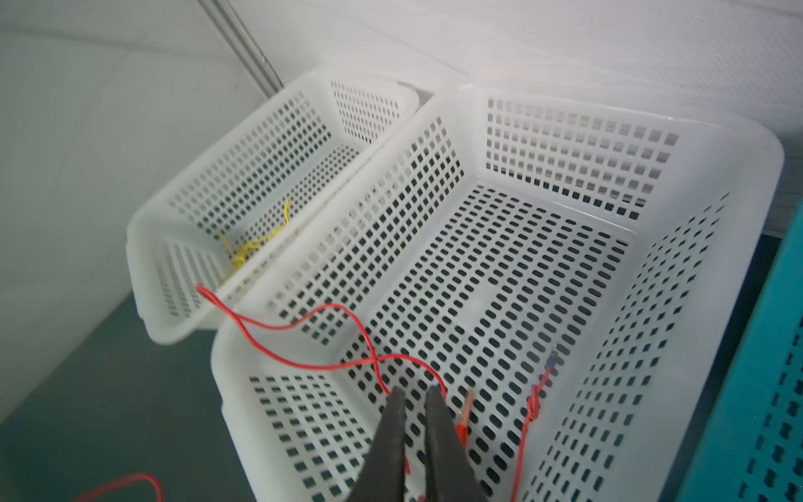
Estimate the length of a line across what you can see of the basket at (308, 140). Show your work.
Actual size ≈ 36.5 cm
Edges: (138, 311), (357, 73)
Size in pixels = √((357 − 138)² + (311 − 73)²) = 323 px
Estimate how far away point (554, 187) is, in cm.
30.9
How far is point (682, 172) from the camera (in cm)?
22.2
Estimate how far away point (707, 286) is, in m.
0.14
